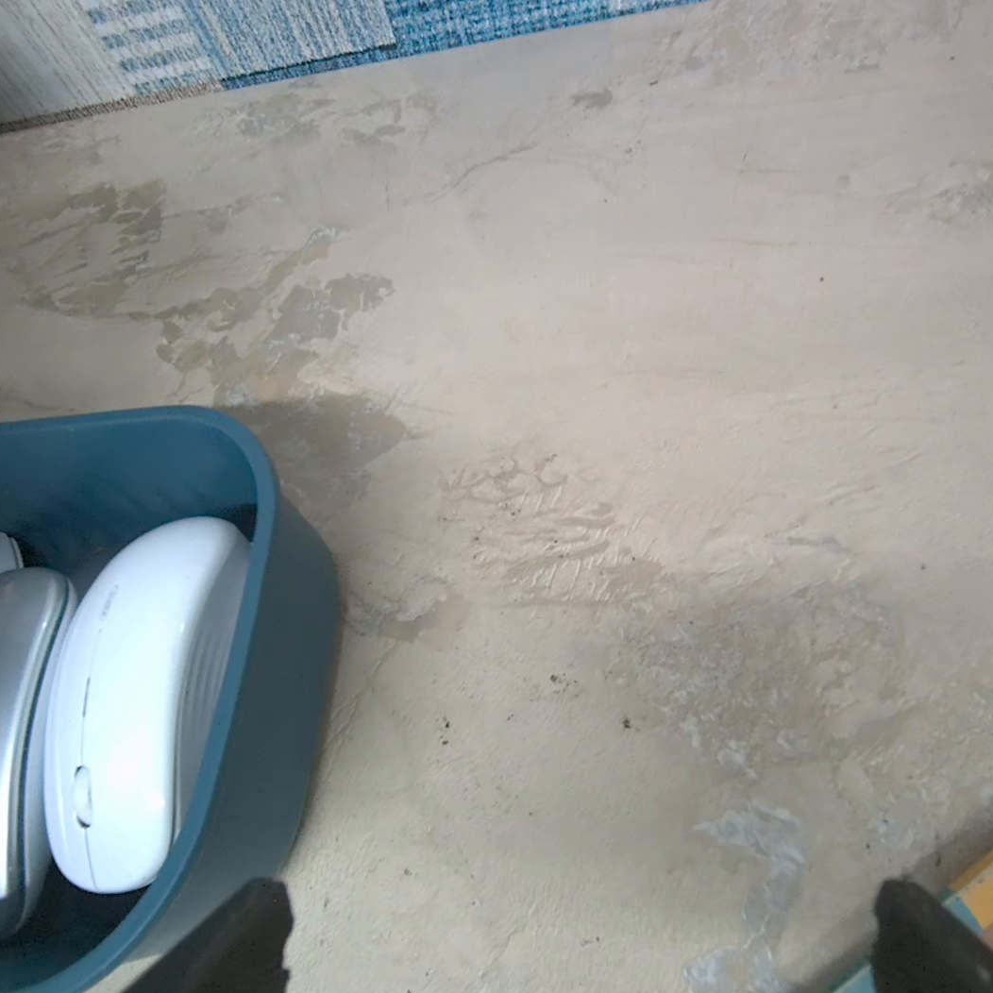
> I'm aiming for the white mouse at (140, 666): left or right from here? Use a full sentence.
The white mouse at (140, 666) is positioned to the gripper's left.
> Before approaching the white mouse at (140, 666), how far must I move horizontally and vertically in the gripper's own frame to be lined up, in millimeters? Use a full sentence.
The sideways and vertical offset from the gripper's axis to the white mouse at (140, 666) is 132 mm left and 23 mm down.
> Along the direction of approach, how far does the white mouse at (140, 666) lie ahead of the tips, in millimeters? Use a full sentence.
The axial distance from the jaws to the white mouse at (140, 666) is 92 mm.
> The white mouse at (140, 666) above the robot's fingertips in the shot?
Yes.
